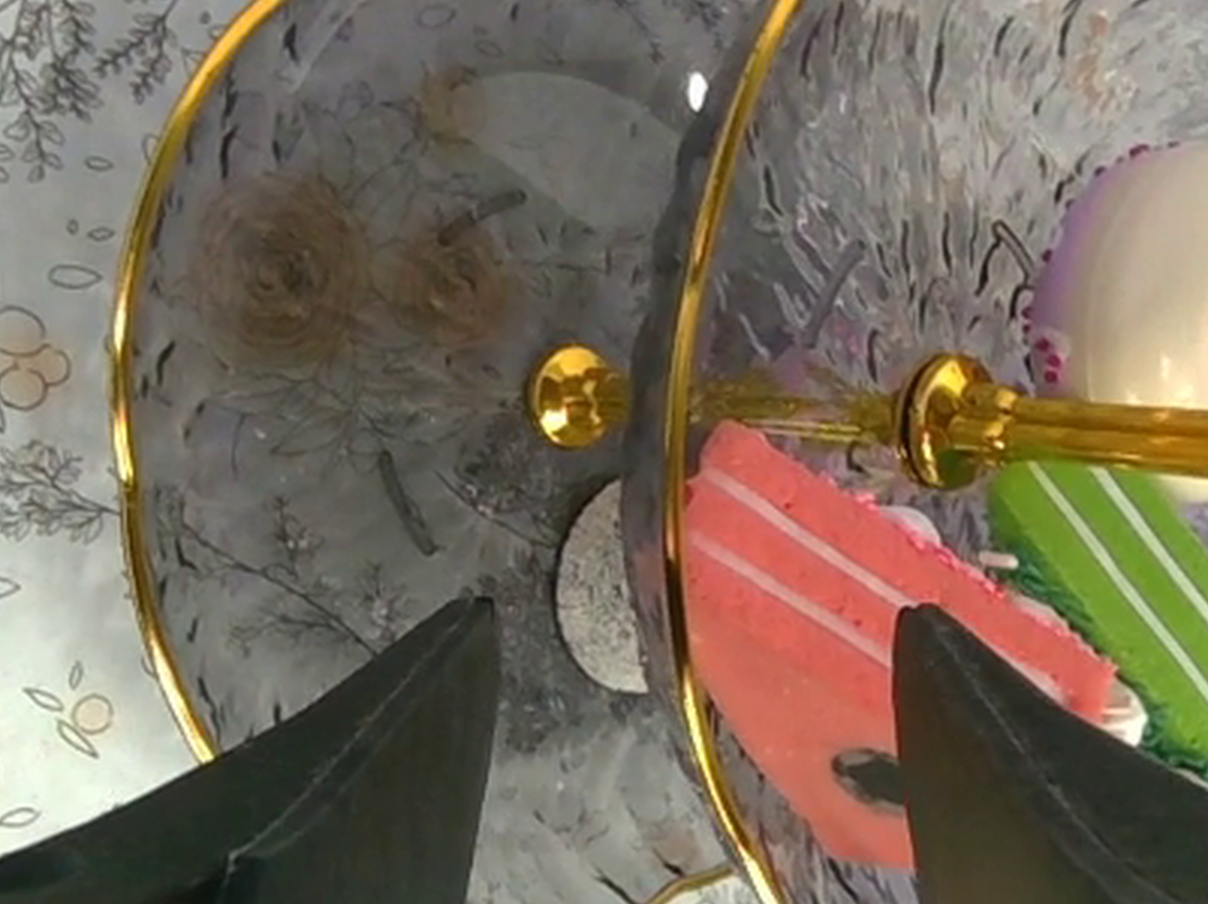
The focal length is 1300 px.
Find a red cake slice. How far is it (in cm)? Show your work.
Pixel: (805, 628)
Endpoints: (772, 784), (932, 540)
Apparent size = sqrt((932 - 772)^2 + (784 - 540)^2) = 292 px
True size ≈ 4.1 cm
Depth = focal length * true size / apparent size = 1300 * 4.1 / 292 = 18.3 cm
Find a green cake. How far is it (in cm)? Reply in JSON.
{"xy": [1152, 598], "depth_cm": 22.2}
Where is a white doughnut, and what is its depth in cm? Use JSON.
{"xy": [1197, 296], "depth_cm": 23.0}
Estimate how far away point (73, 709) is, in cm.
23.9
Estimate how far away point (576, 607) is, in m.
0.322
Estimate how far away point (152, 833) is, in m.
0.081
